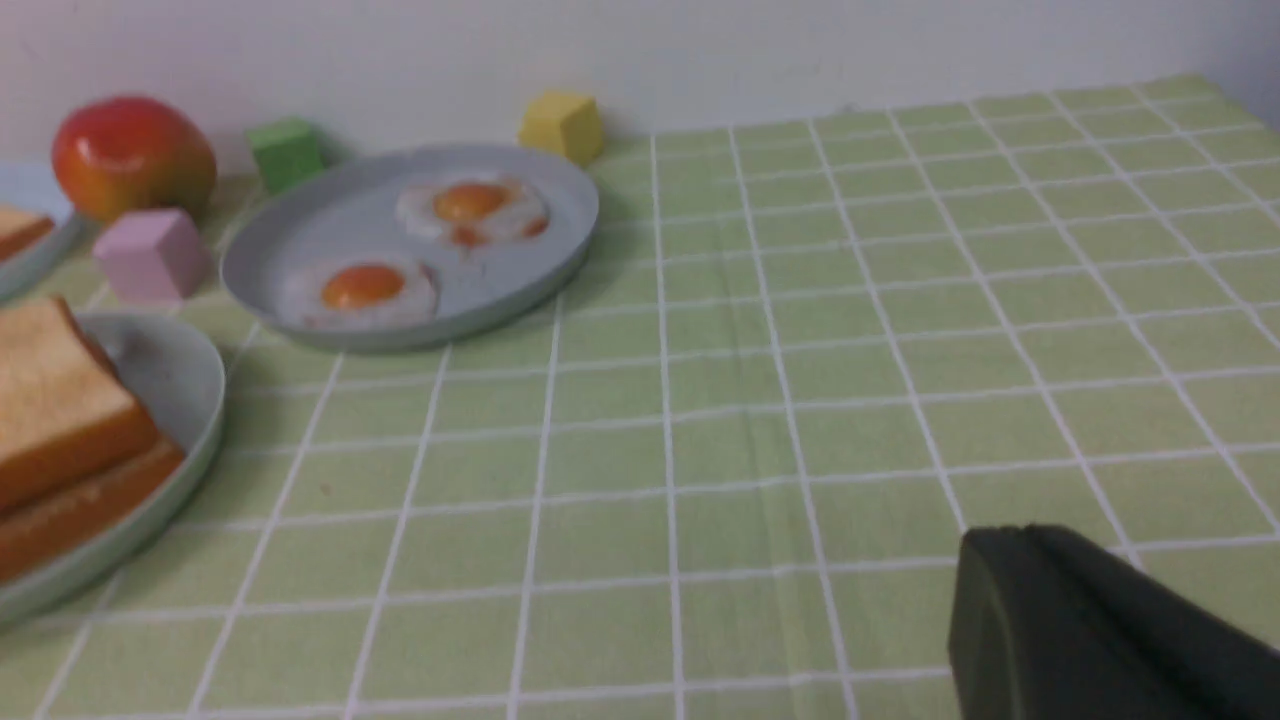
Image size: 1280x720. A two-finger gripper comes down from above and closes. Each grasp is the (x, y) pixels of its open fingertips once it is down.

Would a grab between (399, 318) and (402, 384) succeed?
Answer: Yes

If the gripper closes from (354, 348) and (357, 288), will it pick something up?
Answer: No

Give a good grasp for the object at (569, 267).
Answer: [[503, 284], [531, 349]]

